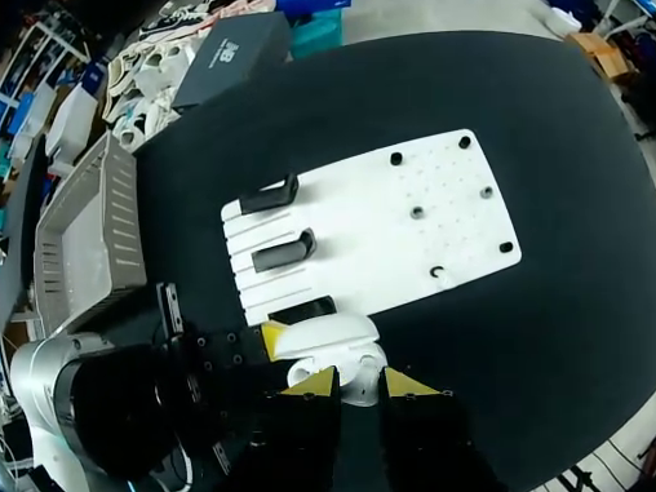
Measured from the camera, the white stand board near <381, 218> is 26.3cm away.
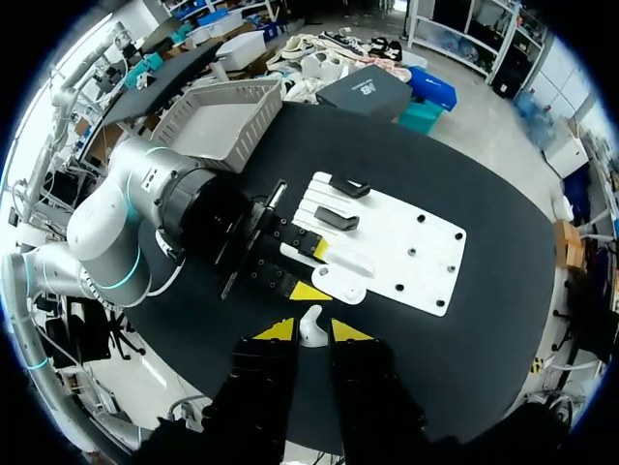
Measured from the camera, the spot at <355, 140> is 36.8cm away.
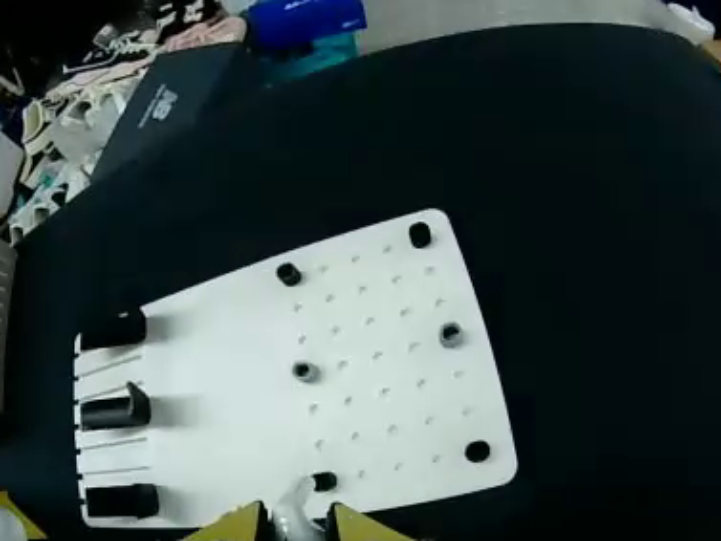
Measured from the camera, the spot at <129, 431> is 22.6cm away.
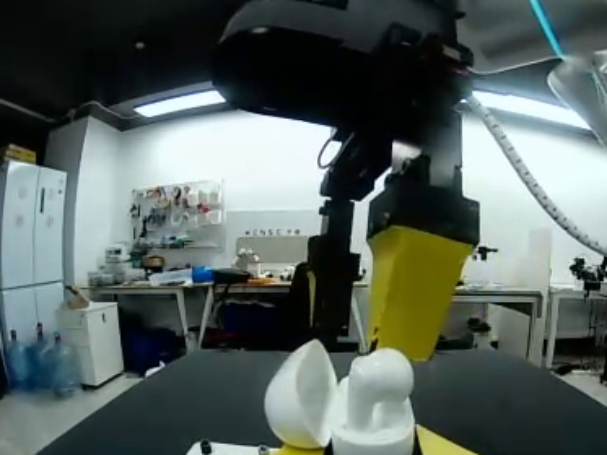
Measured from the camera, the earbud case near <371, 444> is 7.0cm away.
